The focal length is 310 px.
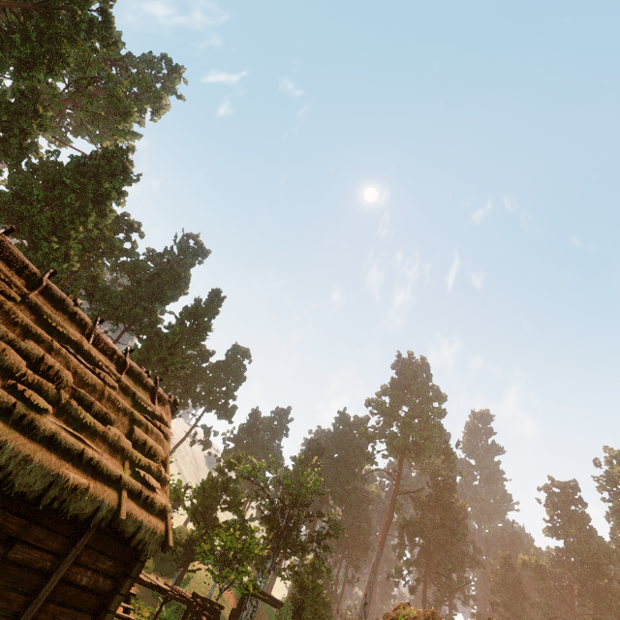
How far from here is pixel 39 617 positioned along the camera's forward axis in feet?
23.4

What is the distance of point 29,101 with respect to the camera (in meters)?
28.0

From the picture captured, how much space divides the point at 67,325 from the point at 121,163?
108ft

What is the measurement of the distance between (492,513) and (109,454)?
99048mm

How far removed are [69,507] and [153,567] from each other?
3540cm

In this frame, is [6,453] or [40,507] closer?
[6,453]

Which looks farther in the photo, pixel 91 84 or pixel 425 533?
pixel 425 533

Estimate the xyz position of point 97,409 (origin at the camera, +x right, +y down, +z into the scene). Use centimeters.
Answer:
(-657, 307, 958)

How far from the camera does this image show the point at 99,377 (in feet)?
34.8

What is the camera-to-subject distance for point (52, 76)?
28.9 meters

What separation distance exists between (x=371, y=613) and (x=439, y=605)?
18.7 meters

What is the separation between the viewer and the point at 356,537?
59.1 m

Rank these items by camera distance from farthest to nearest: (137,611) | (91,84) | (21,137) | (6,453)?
(91,84) > (21,137) > (137,611) > (6,453)

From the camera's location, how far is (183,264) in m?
61.8

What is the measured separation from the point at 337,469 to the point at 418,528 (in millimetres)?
18432

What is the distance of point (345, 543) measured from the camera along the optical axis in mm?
58250

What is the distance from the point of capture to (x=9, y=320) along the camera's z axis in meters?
8.32

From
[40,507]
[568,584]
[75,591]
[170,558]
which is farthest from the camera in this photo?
[568,584]

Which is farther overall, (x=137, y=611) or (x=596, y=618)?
(x=596, y=618)

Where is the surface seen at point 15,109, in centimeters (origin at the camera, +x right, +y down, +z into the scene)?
(-2516, -1706, 2644)

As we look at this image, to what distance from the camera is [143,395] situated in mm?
12648

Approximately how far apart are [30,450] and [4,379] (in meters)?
1.87

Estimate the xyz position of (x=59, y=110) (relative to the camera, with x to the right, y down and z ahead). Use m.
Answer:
(-37.06, -29.46, 45.88)
